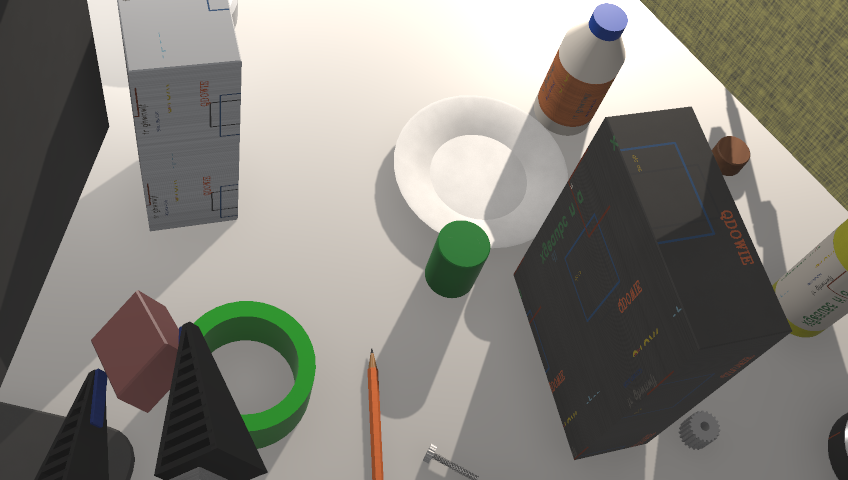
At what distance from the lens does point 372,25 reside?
3.128 feet

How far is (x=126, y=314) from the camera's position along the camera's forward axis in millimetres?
463

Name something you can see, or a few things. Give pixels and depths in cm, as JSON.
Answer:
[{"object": "gear", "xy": [699, 430], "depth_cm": 79.1}]

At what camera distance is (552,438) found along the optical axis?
78.9 centimetres

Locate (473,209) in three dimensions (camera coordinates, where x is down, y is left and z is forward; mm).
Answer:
(-27, -44, 872)

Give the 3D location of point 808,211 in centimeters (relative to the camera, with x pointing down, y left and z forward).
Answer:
(-2.7, -36.5, 94.2)

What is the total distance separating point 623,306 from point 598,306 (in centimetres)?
3.8

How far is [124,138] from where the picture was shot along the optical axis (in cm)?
84.8

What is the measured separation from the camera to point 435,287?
824 millimetres

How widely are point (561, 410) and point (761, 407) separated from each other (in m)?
0.180

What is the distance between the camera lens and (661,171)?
0.633 meters

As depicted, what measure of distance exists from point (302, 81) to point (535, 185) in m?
0.233

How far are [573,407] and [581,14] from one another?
0.434 m

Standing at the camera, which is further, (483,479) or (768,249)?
(768,249)

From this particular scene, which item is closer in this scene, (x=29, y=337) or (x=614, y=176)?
(x=614, y=176)

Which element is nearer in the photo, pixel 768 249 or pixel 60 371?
pixel 60 371

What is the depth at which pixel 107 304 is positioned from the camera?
0.776 meters

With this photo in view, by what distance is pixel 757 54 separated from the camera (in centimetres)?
124.5
